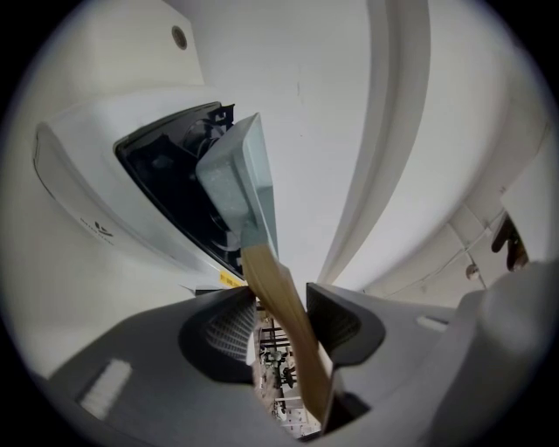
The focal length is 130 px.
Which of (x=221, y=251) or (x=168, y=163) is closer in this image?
(x=168, y=163)

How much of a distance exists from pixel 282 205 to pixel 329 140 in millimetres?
412

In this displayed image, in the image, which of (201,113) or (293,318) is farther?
(201,113)

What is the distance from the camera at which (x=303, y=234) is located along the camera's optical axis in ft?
3.310

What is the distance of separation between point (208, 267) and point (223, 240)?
0.140 ft

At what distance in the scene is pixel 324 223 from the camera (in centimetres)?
94.9

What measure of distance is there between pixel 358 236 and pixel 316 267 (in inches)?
33.56

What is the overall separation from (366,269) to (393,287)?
1863 mm

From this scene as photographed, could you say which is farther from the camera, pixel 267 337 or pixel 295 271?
pixel 267 337

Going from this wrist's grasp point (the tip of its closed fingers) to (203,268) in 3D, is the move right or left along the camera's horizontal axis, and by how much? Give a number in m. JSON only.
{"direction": "left", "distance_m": 0.081}

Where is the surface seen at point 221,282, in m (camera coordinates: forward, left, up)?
(0.134, 0.068, -0.068)

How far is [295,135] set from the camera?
0.468m

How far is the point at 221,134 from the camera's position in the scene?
160mm

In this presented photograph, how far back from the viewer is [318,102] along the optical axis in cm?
37.6

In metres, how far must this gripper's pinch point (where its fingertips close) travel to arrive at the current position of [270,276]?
0.042

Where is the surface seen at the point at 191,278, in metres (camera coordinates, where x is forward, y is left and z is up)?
(0.116, 0.094, -0.059)

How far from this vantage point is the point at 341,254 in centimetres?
137.1

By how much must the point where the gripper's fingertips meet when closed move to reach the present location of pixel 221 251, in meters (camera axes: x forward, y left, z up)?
(0.032, 0.077, 0.021)

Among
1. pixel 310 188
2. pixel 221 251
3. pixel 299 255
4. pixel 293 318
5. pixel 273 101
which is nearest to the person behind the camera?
pixel 293 318

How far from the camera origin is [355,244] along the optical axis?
3.460 ft

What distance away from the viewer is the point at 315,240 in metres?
1.110

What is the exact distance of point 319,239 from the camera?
43.83 inches

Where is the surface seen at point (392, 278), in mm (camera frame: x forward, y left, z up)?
(2420, -2618, -1309)

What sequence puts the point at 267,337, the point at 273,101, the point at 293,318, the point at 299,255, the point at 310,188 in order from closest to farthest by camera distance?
the point at 293,318 → the point at 273,101 → the point at 310,188 → the point at 299,255 → the point at 267,337

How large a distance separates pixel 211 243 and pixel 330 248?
1.319 meters

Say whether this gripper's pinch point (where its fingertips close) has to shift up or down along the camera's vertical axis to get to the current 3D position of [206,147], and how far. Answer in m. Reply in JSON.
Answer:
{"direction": "up", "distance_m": 0.138}

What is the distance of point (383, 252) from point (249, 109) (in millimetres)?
1696
